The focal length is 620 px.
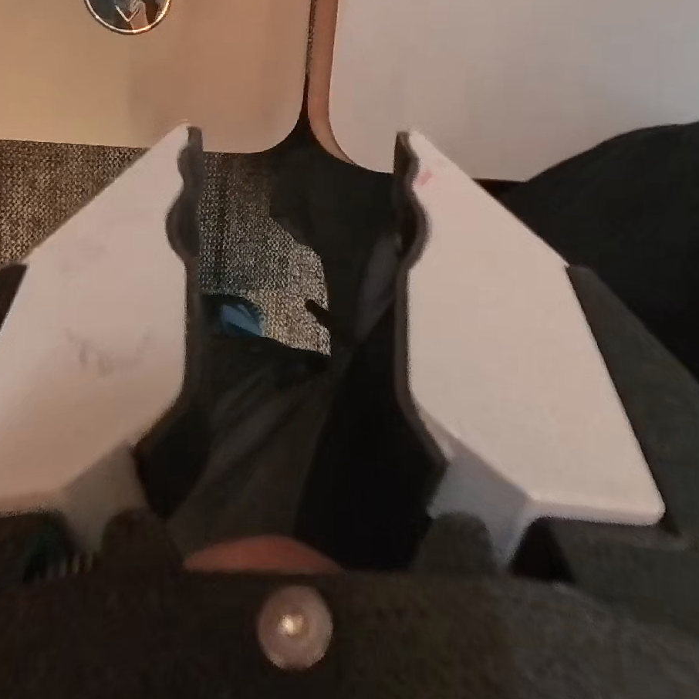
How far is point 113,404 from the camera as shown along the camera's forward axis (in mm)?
74

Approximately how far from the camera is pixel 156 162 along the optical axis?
0.359 feet

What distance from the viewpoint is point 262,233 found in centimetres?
103.9

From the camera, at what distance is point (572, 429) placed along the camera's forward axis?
0.249 feet

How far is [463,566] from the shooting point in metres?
0.064

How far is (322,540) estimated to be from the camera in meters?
0.225

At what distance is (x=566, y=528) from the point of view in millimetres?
69

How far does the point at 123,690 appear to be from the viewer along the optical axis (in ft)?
0.174

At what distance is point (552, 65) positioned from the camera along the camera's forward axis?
0.795ft
